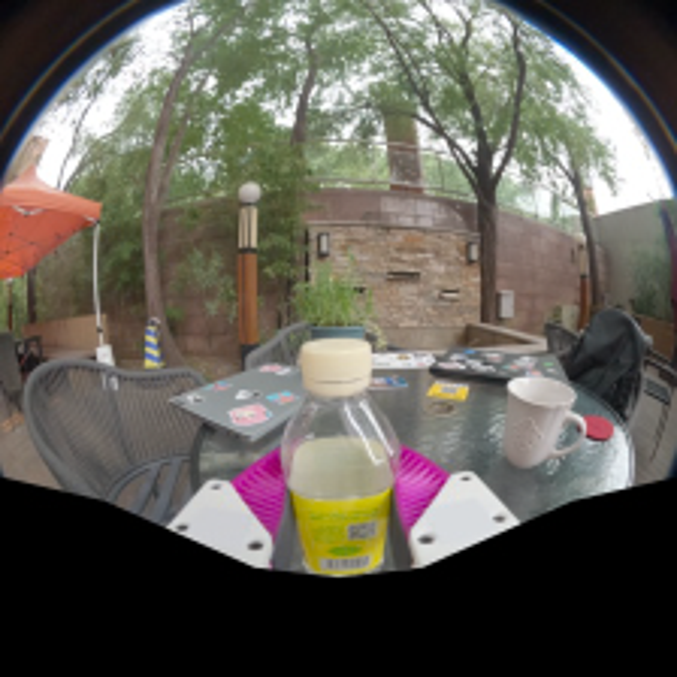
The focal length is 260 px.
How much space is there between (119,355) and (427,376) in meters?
3.691

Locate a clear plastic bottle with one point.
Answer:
[336, 454]

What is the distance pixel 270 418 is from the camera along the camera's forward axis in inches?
13.82

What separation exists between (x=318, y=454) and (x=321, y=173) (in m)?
3.472

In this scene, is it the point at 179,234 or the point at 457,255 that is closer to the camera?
the point at 179,234

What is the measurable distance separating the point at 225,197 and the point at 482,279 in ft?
11.738

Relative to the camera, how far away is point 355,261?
124.49 inches

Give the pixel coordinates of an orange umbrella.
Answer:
(37, 219)

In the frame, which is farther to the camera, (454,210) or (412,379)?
(454,210)

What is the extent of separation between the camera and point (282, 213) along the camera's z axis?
2495 millimetres

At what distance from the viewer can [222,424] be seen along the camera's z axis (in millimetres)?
323

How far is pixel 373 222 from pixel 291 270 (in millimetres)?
1269

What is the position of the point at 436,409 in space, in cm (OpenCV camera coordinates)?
(15.8, 11.9, 40.2)

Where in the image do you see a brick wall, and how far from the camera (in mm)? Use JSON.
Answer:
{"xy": [409, 273], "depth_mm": 3316}

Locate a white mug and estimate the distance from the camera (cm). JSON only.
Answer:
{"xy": [542, 421], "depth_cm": 19.8}

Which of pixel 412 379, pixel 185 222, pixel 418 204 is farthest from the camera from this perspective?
pixel 418 204

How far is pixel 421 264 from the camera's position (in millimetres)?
3316

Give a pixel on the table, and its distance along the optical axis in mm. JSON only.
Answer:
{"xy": [454, 433], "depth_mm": 320}

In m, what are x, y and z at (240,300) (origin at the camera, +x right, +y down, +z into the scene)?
(-0.891, -0.324, 2.228)

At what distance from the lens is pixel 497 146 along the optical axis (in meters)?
2.693

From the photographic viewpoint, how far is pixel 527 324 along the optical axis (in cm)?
363.2

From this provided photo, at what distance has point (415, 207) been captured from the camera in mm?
3161
